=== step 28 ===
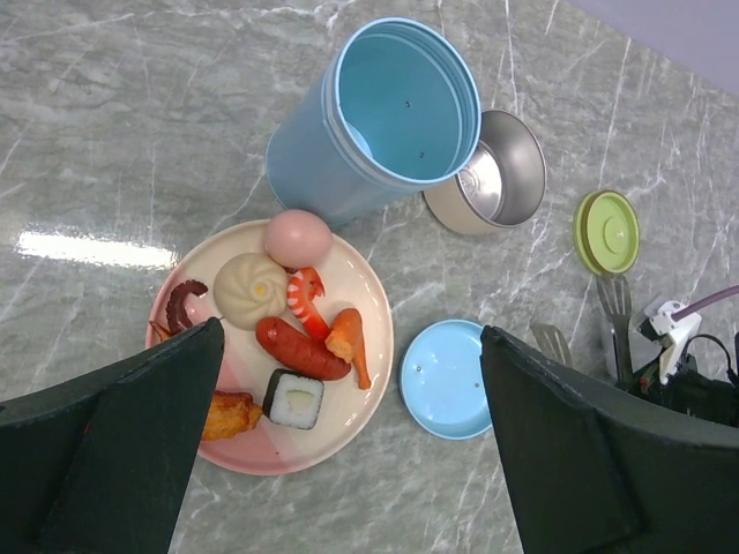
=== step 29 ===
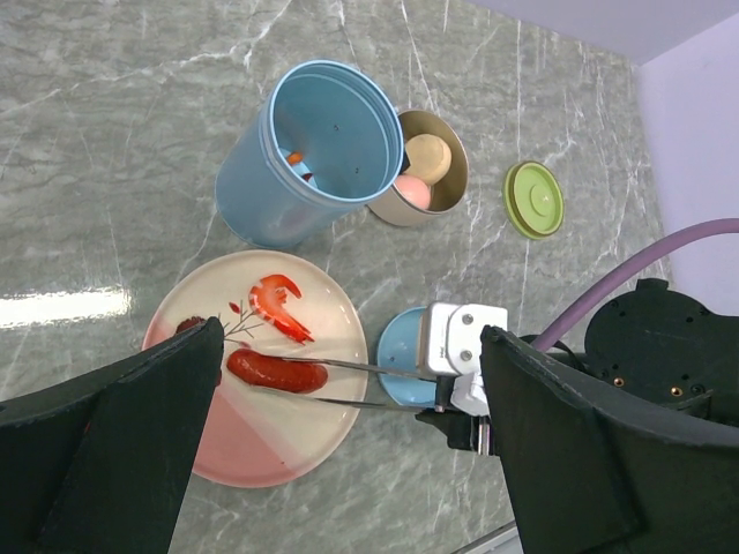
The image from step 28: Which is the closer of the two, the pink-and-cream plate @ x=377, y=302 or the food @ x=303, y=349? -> The food.
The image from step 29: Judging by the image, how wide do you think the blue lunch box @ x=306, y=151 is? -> Roughly 9.7 cm.
